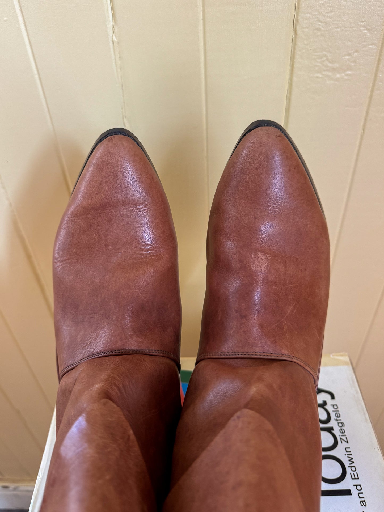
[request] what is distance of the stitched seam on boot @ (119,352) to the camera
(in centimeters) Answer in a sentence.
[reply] The range from the camera to the stitched seam on boot @ (119,352) is 33.0 centimetres.
